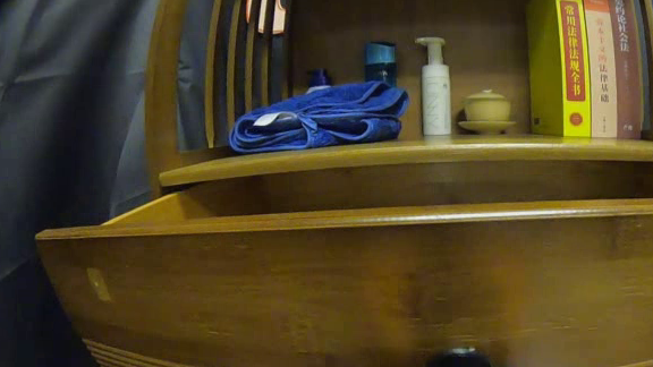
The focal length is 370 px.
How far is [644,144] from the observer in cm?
25.5

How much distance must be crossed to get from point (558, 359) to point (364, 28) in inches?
26.03

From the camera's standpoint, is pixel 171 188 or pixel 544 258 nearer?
pixel 544 258

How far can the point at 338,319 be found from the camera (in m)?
0.141

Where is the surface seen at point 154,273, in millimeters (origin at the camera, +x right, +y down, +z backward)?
(-90, 45, -167)

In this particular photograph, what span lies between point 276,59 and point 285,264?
1.841 ft

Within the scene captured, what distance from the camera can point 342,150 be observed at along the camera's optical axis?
306 mm

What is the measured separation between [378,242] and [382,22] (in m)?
0.615

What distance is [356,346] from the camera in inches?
5.54

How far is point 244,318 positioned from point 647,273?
17.5cm

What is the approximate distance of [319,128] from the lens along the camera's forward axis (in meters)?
0.385

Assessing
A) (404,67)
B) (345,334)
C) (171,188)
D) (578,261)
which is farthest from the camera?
(404,67)

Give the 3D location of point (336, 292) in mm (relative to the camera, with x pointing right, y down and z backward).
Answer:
(2, 47, -138)

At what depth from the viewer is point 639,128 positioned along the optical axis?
1.172 feet

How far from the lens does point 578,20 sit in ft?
1.219

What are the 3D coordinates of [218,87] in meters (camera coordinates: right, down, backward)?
(-0.145, -0.138, -0.447)

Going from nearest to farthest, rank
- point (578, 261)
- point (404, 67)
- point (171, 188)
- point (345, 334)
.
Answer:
point (578, 261) → point (345, 334) → point (171, 188) → point (404, 67)

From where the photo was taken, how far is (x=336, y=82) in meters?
0.656

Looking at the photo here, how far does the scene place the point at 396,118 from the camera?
447 mm

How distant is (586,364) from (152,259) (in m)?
0.210

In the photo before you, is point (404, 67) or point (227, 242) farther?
point (404, 67)

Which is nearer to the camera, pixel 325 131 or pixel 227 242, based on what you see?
pixel 227 242

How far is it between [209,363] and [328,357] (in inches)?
2.87
